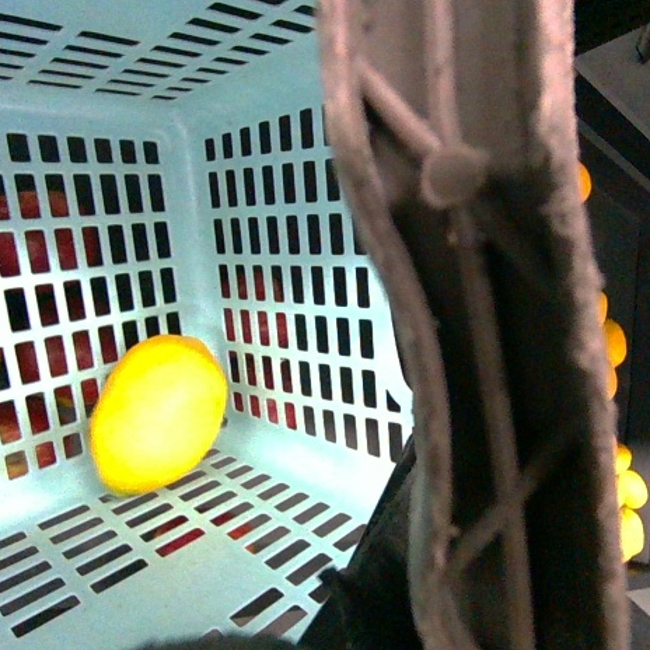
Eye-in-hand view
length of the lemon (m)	0.090
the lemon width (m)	0.064
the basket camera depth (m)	0.261
